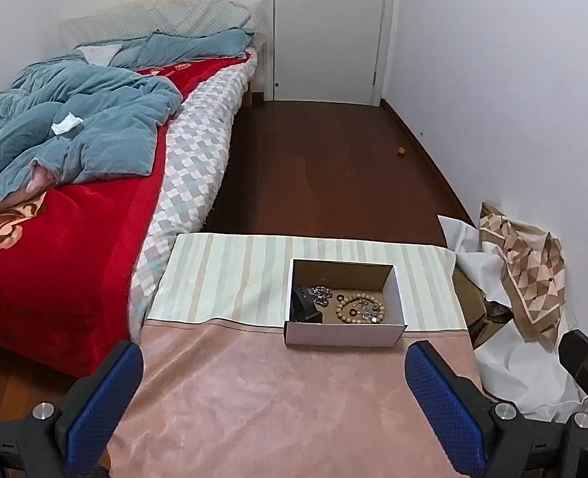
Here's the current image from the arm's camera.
**So how far is the surface at (x=168, y=263) from the striped cloth at (x=228, y=276)?**
roughly 12.7 cm

**Which one is more in the foreground, the white cardboard box at (x=343, y=334) or the striped cloth at (x=228, y=276)?**
the white cardboard box

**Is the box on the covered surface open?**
Yes, the box is open.

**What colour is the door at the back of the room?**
White or off-white

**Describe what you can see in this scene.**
A bedroom with a dark wooden floor has a bed with rumpled bedding on the left and a closed door at the back. In front is a cloth-covered surface holding an open box with a beaded item and some other small things inside. Some crumpled fabric or wrapping lies against the wall on the right, and gripper jaws show at the lower edges.

